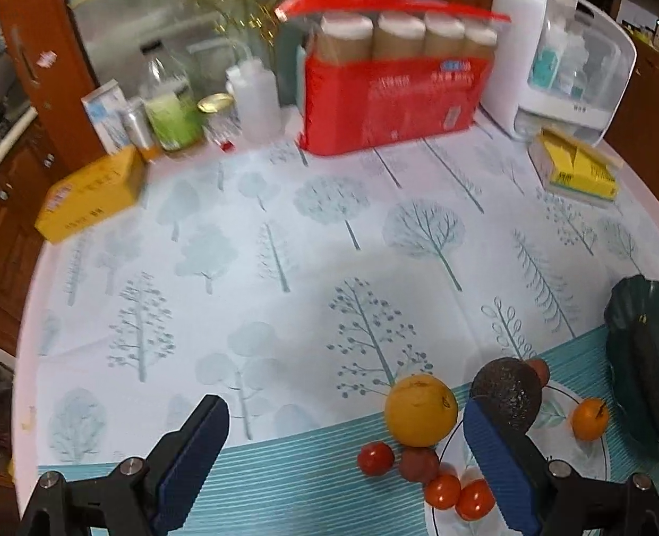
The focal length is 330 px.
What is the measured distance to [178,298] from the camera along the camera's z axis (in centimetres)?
30.6

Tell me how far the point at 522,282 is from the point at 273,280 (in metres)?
0.26

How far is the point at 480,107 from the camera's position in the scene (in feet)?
1.68

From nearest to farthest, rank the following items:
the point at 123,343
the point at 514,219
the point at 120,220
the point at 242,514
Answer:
the point at 242,514
the point at 123,343
the point at 514,219
the point at 120,220

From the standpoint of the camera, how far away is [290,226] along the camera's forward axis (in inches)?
13.85

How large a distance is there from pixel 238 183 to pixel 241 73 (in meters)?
0.16

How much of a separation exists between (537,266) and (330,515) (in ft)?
1.06

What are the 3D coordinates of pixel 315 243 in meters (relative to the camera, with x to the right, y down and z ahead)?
(-0.015, -0.026, 0.337)

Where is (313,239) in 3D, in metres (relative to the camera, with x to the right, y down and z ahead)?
(-0.017, -0.030, 0.340)

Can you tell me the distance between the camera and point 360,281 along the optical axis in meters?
0.31

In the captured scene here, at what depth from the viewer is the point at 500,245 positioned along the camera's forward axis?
0.33 meters

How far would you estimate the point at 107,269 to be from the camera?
1.098 ft

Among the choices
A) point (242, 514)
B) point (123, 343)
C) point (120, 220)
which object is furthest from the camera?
point (120, 220)

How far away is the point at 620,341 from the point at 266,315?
1.213ft

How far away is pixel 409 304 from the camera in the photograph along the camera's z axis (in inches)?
11.53

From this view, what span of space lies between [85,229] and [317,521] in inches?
18.60

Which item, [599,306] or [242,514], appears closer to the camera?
[242,514]

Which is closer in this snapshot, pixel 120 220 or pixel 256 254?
pixel 256 254

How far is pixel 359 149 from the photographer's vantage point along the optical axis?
1.379 feet

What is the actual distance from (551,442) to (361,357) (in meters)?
0.19

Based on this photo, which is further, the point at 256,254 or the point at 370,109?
the point at 370,109

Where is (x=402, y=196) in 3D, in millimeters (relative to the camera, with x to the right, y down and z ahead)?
(85, -86, 374)

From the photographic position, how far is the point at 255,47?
35.3 cm
